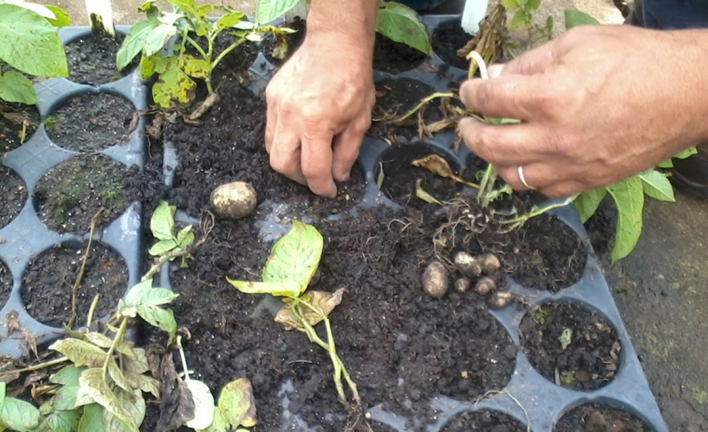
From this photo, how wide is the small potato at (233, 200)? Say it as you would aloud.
three centimetres
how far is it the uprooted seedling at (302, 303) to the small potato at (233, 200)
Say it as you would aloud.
twelve centimetres
